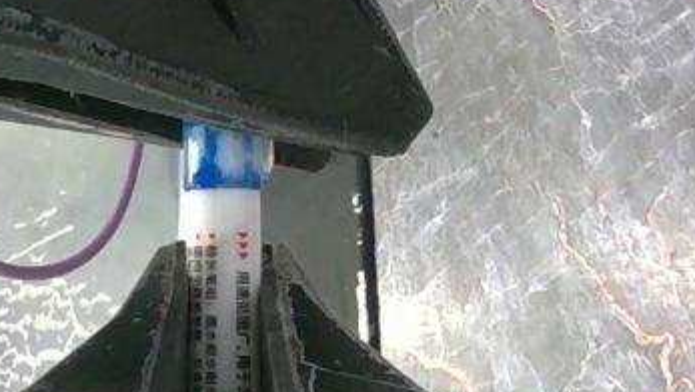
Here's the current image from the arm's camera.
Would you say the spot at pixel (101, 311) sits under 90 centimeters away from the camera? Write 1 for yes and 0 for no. 1
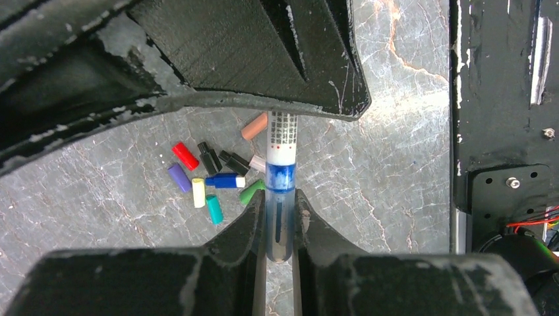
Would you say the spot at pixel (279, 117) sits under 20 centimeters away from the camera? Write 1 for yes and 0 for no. 1
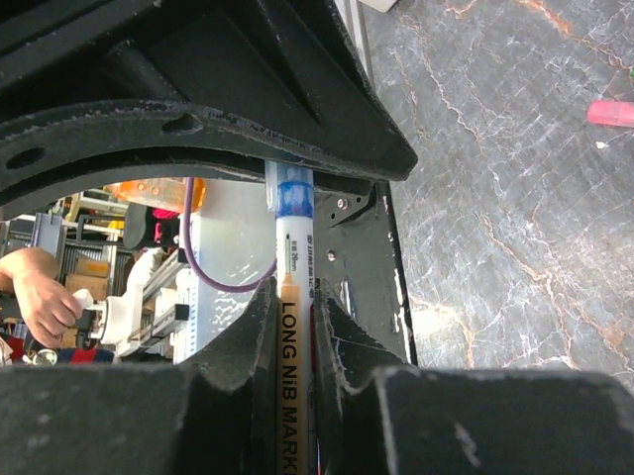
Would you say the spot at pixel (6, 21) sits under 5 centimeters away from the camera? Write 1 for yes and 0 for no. 0
